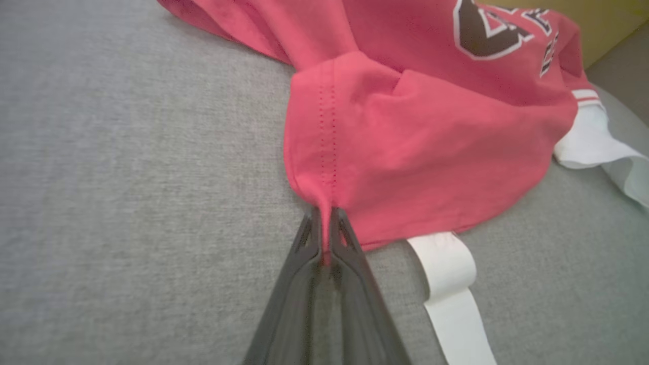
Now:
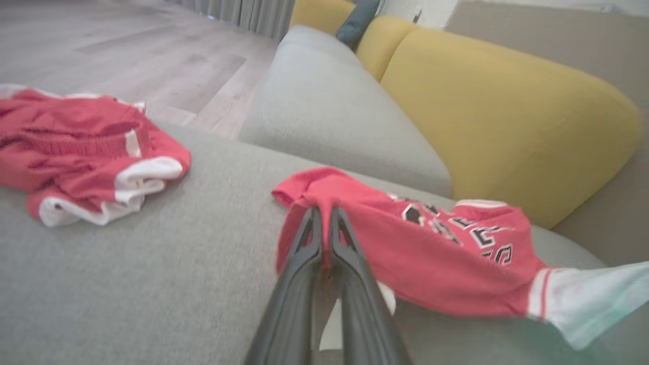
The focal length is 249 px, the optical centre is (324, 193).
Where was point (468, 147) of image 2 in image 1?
out of view
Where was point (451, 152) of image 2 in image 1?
out of view
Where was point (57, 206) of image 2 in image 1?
out of view
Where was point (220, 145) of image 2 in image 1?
out of view
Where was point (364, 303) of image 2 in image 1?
on the gripper
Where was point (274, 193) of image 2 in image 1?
[159, 2]
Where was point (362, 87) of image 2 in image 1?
out of view
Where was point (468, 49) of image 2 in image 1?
out of view
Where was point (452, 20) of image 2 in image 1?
out of view
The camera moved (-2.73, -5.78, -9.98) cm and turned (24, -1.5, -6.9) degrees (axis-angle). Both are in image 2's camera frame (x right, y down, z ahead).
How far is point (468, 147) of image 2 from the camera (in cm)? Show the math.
Same point in image 1: out of view, so can't triangulate
Depth by eye ≈ 69.8 cm
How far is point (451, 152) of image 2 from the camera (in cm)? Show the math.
Same point in image 1: out of view, so can't triangulate
Depth by eye ≈ 75.4 cm
